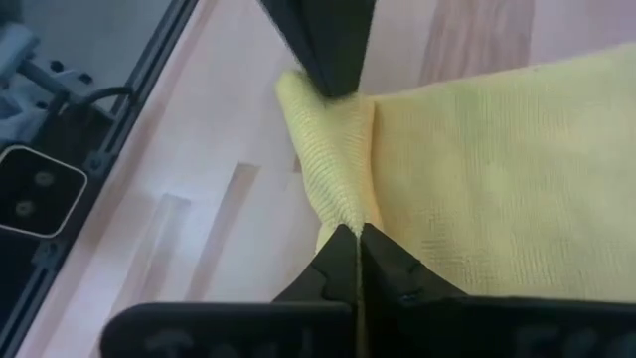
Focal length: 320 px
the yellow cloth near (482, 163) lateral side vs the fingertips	Right.
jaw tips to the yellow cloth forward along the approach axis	30 mm.
